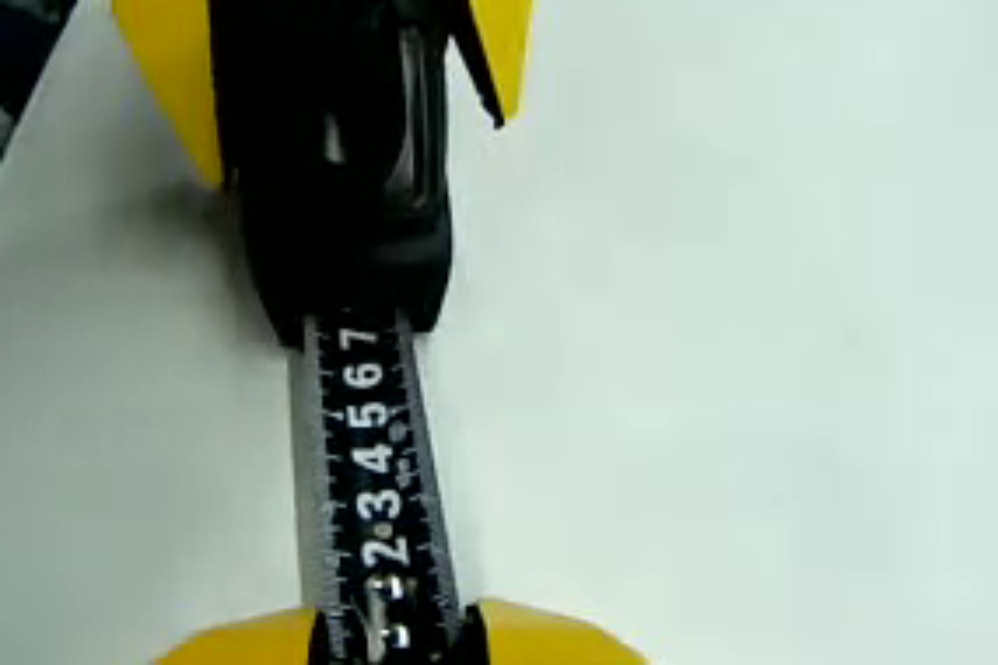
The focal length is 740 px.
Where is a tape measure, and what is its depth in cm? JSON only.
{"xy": [386, 603], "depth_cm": 11.9}
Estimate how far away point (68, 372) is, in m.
0.170
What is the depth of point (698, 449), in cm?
14.8
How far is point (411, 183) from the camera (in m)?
0.145
